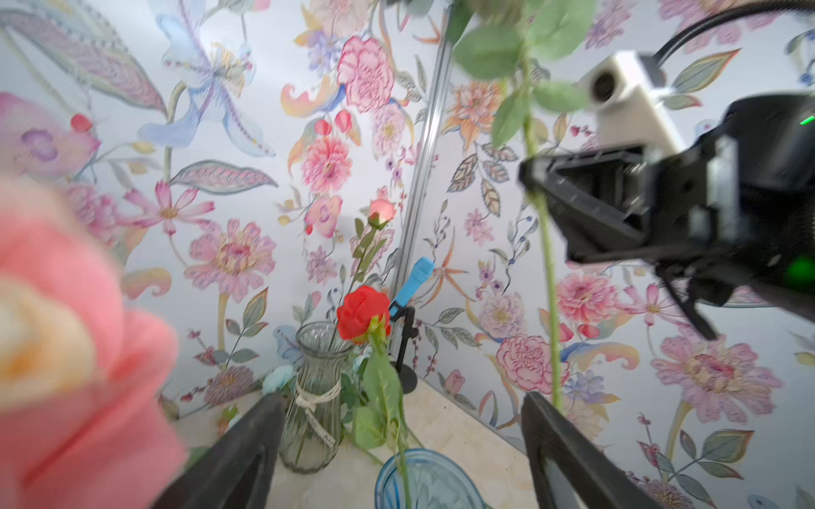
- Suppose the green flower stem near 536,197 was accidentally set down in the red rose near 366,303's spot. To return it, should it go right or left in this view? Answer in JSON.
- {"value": "right"}
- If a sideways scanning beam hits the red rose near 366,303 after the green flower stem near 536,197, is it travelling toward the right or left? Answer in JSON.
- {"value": "left"}
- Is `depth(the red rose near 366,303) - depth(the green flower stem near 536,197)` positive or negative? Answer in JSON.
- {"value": "positive"}
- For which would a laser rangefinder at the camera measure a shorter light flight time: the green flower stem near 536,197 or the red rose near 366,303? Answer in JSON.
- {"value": "the green flower stem"}
